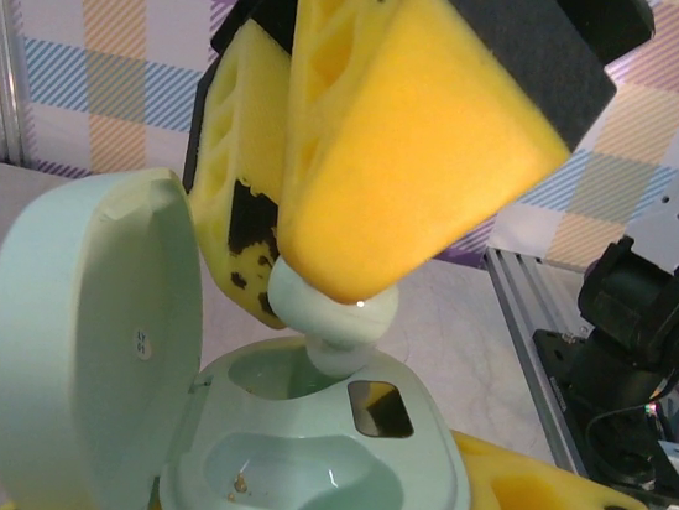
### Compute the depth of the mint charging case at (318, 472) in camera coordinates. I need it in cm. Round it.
Approximately 6 centimetres

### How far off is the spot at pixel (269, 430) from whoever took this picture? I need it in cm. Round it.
Approximately 7 centimetres

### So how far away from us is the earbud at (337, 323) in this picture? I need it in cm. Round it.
Approximately 7 centimetres

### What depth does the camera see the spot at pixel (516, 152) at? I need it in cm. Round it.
Approximately 6 centimetres

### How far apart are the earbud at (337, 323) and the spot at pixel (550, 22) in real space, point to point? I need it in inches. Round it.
Approximately 2 inches

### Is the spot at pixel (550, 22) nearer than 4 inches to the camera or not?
Yes

